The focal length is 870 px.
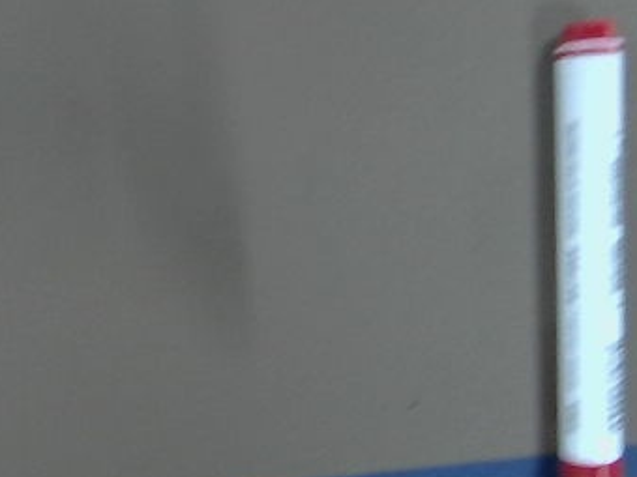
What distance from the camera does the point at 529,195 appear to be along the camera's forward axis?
0.755ft

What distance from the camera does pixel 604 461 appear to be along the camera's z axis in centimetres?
23.7

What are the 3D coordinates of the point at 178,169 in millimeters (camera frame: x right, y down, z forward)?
(-36, -18, 225)

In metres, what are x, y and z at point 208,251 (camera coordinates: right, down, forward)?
(-0.029, 0.003, 0.228)

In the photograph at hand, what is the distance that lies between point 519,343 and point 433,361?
0.02m

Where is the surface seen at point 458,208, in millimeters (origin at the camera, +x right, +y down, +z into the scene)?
(36, -8, 230)

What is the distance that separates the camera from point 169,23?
219mm

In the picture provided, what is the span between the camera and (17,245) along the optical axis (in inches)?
8.89

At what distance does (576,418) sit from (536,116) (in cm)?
8.0

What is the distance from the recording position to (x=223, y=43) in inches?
8.68

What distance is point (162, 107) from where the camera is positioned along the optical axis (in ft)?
0.73

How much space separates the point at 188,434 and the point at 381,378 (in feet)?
0.18

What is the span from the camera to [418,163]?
8.96 inches

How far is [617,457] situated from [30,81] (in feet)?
0.60

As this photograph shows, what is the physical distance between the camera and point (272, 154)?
0.23m

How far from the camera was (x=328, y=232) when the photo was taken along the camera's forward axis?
9.02 inches

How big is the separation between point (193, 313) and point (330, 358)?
38 millimetres

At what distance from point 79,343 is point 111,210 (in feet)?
0.12
